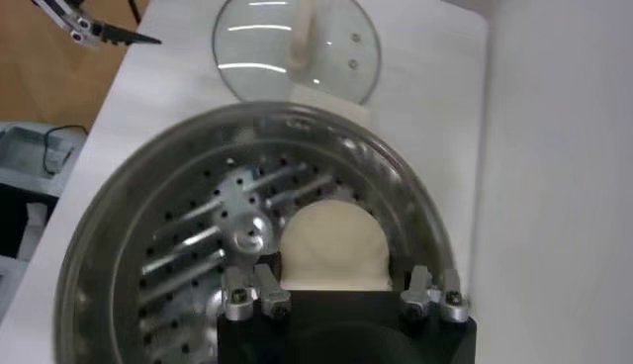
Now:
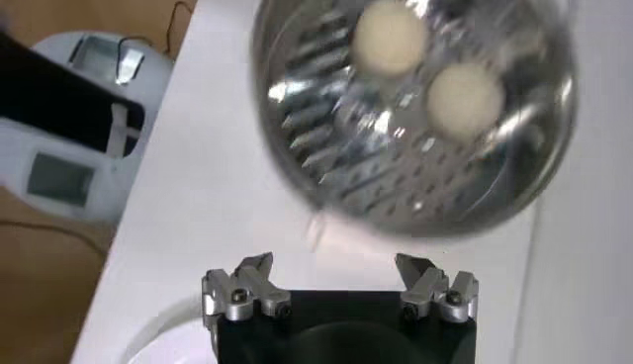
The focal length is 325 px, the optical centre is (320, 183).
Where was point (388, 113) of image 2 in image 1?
hidden
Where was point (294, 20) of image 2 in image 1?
[156, 199]
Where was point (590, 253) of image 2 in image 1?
out of view
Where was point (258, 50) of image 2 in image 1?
[79, 274]
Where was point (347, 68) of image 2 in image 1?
[219, 249]
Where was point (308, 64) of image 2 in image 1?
[172, 247]
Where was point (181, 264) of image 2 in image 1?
out of view
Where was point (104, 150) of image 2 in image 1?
[15, 253]
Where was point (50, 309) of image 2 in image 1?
out of view
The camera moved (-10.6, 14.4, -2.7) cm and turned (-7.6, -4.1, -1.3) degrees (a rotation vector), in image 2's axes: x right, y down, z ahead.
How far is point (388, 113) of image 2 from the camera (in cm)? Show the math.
Same point in image 1: hidden, so can't triangulate
Depth by eye ~ 35.1 cm
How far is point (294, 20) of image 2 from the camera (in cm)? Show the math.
Same point in image 1: (156, 199)
Lens distortion: small
With the camera's turn undone = (156, 199) rotated by (7.6, 4.1, 1.3) degrees = (184, 153)
Parallax in y = 153 - 20 = 133 px
Pixels from centre = 153 - 183 = -30 px
Depth = (focal length * move down - pixels from centre * move ahead) / parallax = (325 * 14.4 - (-30) * (-2.7)) / 133 = (4680 - 81) / 133 = 4599 / 133 = 34.6 cm
